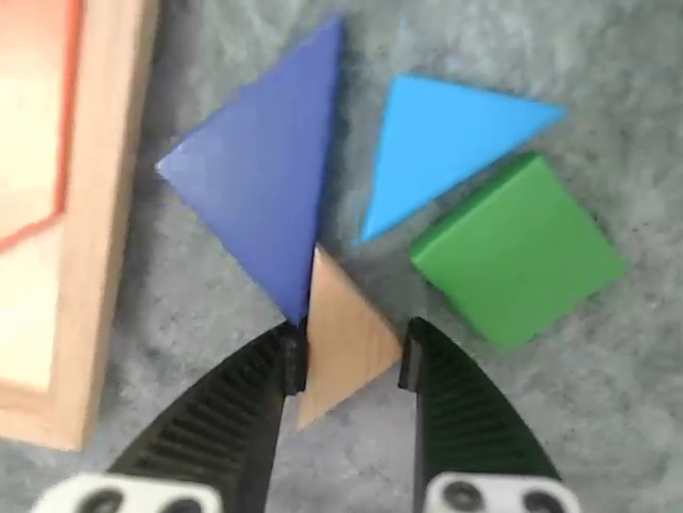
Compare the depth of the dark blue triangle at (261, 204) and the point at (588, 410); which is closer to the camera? The dark blue triangle at (261, 204)
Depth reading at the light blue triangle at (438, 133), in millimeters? 99mm
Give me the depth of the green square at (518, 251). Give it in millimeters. 108mm
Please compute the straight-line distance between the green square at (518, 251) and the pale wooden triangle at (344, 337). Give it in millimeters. 44mm
